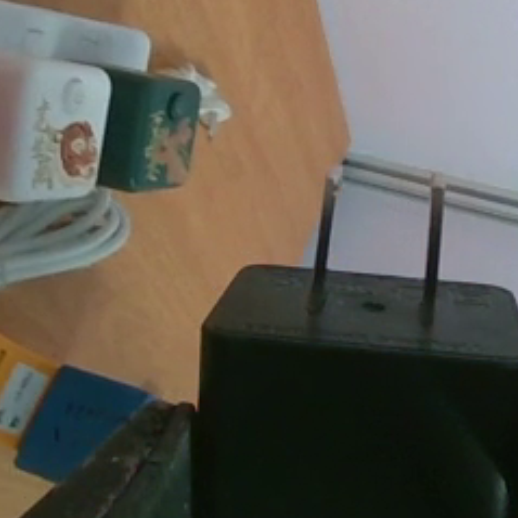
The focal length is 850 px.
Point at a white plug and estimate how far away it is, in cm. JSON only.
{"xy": [40, 118], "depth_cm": 32.7}
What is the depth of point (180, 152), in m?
0.436
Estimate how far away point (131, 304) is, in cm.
59.9
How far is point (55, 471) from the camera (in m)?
0.447
